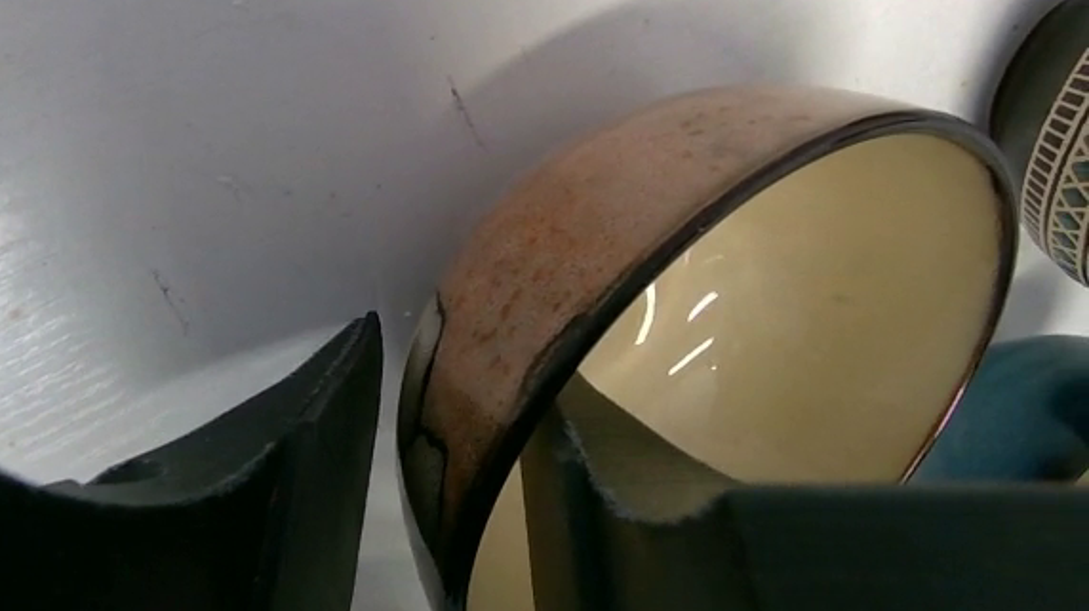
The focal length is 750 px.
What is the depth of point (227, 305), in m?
0.140
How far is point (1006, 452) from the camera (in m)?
0.269
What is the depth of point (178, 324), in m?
0.138
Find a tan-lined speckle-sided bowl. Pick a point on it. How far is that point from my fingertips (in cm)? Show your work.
Where the fingertips would meet: pixel (447, 339), depth ≈ 14.9 cm
Tan-lined speckle-sided bowl: pixel (770, 265), depth ≈ 17.6 cm
Ahead = object depth - fingertip depth = 17.6 - 14.9 = 2.7 cm
Right of the fingertips ≈ 7.5 cm
Down from the fingertips ≈ -1.4 cm
Straight-line distance = sqrt(ahead^2 + right^2 + down^2) = sqrt(2.7^2 + 7.5^2 + (-1.4)^2) = 8.1 cm
